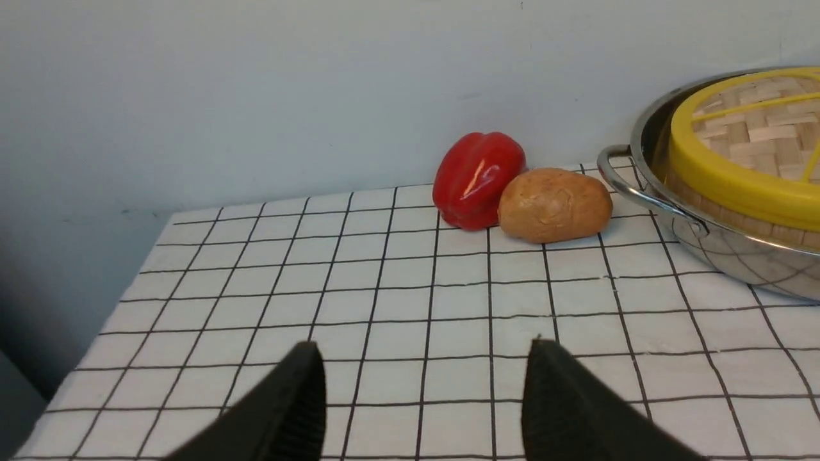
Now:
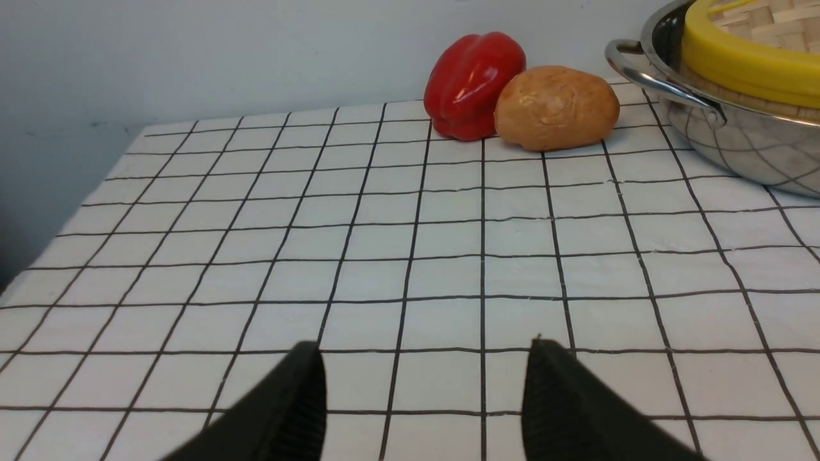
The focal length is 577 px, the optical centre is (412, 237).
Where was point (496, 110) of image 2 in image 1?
[499, 208]
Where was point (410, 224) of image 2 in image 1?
[423, 321]
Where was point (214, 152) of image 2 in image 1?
[239, 242]
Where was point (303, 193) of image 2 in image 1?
[324, 288]
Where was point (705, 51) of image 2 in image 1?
[688, 164]
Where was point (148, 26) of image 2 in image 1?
[177, 128]
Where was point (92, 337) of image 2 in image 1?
[141, 442]
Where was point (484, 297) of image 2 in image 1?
[494, 401]
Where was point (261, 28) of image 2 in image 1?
[280, 127]
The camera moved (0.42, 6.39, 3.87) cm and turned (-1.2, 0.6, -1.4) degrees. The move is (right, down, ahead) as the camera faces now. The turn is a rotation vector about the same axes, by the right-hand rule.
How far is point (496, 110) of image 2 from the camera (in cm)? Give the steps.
In image 1: (499, 208)
Lens distortion: small
Without the rotation = (499, 208) rotated by (1.2, -0.6, 1.4) degrees = (494, 198)
Disparity in y = 198 − 110 = 88 px
Pixels from centre = 198 − 237 = -39 px
Depth = (focal length × move down − pixels from centre × move ahead) ÷ disparity = (577 × 6.39 − (-39) × 3.87) ÷ 88 = (3687.03 − (-150.93)) ÷ 88 = 3837.96 ÷ 88 = 43.6 cm
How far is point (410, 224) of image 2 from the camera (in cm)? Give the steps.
In image 1: (423, 321)
Lens distortion: small
Without the rotation = (423, 321) rotated by (1.2, -0.6, 1.4) degrees = (415, 309)
Disparity in y = 309 − 224 = 85 px
Pixels from centre = 309 − 237 = 72 px
Depth = (focal length × move down − pixels from centre × move ahead) ÷ disparity = (577 × 6.39 − 72 × 3.87) ÷ 85 = (3687.03 − 278.64) ÷ 85 = 3408.39 ÷ 85 = 40.1 cm
